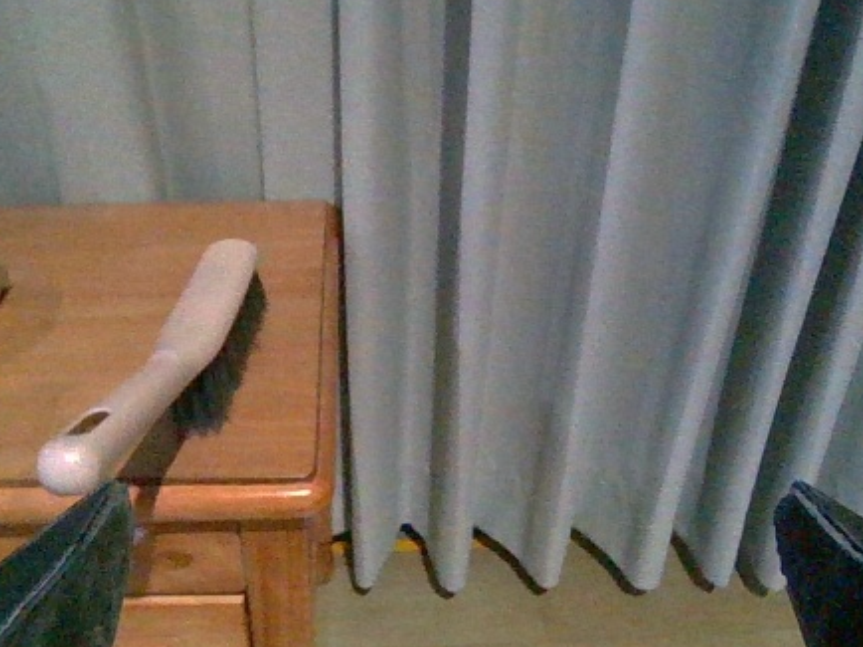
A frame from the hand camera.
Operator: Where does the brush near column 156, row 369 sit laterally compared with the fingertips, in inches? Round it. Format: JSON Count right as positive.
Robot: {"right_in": -5}
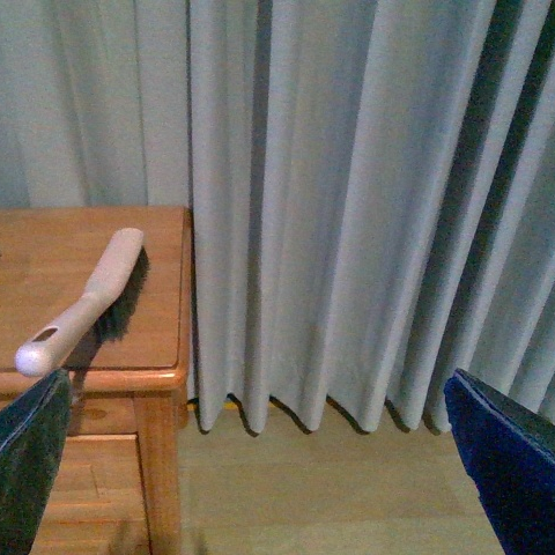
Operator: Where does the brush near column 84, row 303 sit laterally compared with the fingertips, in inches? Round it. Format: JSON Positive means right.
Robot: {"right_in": -5}
